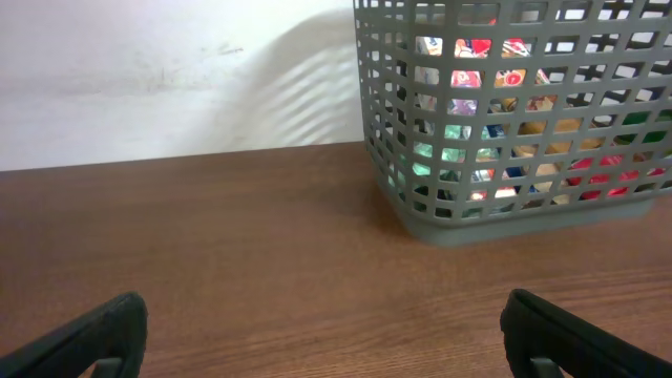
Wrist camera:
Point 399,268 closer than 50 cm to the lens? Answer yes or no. Yes
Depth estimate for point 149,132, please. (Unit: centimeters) 57.2 cm
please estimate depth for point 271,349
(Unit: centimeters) 27.6 cm
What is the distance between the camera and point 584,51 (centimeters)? 26.3 cm
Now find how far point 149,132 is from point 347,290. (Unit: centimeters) 45.0 cm
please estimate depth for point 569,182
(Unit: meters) 0.366 m
